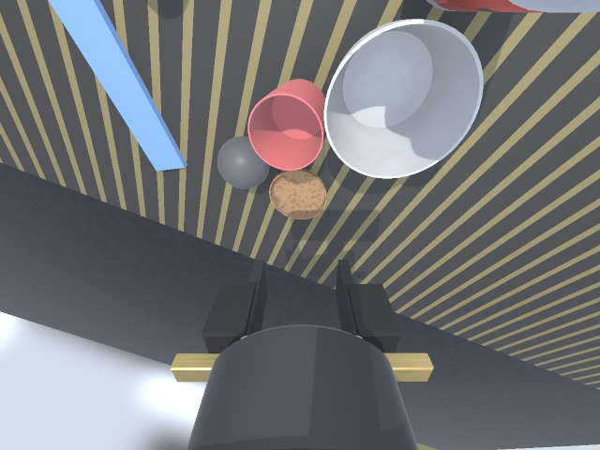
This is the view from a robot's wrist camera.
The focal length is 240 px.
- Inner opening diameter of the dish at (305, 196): 2.1 inches
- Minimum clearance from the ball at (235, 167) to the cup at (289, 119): 0.6 inches
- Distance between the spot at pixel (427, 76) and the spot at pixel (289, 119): 3.8 inches
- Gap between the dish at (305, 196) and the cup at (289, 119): 1.0 inches
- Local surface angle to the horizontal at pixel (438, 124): 86 degrees
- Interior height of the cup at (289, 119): 1.8 inches
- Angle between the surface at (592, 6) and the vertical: 26 degrees
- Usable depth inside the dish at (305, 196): 0.3 inches
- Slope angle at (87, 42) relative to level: 0 degrees
